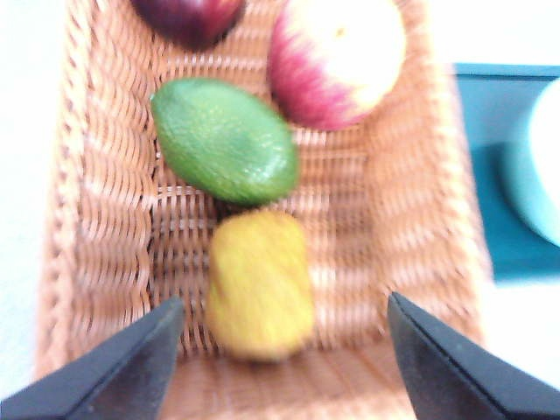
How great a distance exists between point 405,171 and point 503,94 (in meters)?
0.14

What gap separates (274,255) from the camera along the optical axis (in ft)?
0.61

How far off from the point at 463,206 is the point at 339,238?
0.07 metres

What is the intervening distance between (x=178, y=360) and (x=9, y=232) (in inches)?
4.75

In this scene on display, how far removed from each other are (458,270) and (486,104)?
6.24 inches

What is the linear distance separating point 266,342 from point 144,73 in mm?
167

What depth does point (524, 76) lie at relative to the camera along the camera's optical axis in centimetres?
30.3

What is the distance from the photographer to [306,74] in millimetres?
201

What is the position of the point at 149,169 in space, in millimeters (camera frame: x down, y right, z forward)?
(-24, -78, 227)

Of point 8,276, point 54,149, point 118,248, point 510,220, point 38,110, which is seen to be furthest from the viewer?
point 510,220

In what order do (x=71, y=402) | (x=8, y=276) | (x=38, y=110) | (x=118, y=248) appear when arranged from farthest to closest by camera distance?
(x=38, y=110) → (x=8, y=276) → (x=118, y=248) → (x=71, y=402)

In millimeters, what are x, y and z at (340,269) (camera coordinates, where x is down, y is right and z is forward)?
(35, 32, 234)

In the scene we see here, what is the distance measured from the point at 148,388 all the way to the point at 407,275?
0.15 metres

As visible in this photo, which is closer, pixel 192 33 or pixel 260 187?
pixel 260 187

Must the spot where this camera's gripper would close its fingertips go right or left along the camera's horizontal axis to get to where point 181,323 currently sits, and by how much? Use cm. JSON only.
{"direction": "left", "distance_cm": 3.4}

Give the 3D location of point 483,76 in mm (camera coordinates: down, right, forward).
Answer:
(-100, 147, 298)

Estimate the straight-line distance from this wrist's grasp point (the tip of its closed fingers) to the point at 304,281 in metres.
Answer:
0.07

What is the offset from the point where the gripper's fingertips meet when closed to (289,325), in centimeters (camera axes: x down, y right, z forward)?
(2.4, 0.0, 6.1)

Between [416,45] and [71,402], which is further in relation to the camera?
[416,45]

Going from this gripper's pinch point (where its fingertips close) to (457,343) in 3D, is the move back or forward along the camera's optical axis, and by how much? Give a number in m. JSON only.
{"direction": "back", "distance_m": 0.033}

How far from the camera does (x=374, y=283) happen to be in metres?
0.23

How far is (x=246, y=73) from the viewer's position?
0.839ft

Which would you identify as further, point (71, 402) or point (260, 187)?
point (260, 187)

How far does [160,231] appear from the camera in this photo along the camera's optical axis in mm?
226

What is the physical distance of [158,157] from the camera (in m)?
0.23

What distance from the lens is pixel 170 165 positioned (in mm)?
211

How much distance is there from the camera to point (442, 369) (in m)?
0.09
